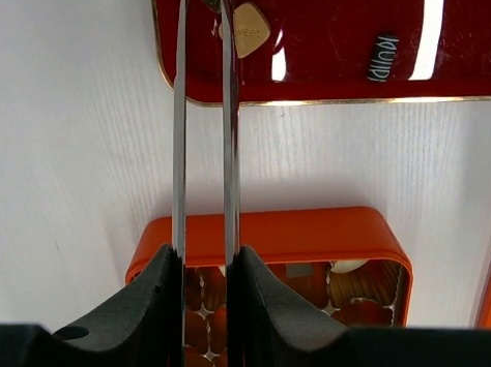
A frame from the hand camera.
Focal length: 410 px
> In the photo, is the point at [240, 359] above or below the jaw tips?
below
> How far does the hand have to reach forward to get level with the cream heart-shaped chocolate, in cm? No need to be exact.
approximately 14 cm
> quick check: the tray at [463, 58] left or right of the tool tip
right
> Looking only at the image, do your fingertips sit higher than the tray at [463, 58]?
no
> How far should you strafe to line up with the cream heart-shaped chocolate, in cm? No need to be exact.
right 2 cm
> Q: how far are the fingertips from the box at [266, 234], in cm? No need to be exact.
approximately 13 cm
